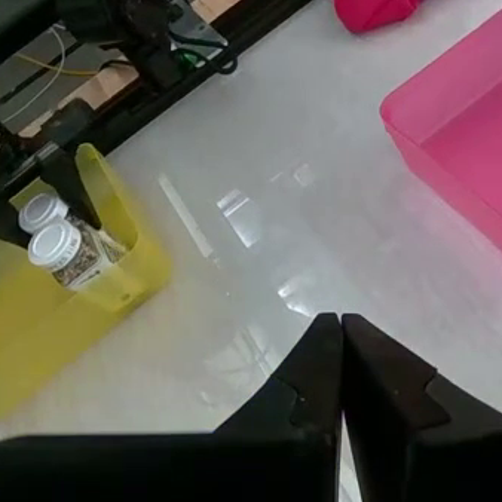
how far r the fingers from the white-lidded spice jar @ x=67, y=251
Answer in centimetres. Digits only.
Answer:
34.9
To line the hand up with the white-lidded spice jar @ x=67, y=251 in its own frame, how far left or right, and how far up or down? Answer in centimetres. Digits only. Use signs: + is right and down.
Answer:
(-20.0, 8.3)
